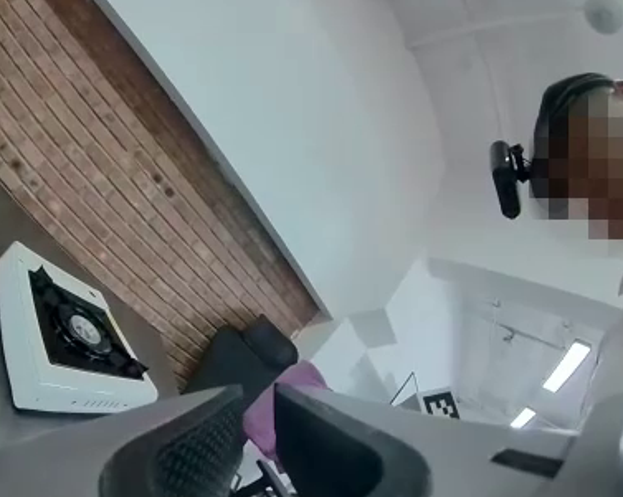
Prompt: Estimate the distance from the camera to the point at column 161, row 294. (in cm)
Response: 90.0

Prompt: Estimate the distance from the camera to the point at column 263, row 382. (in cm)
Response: 111.3

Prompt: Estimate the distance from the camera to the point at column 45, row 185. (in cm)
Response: 54.5

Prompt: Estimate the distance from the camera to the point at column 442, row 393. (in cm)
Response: 26.8

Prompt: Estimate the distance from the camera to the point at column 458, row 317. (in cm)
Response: 271.2

